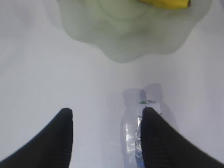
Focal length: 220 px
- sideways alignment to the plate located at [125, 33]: right by 1.2 inches
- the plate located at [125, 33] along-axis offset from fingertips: 9.2 inches
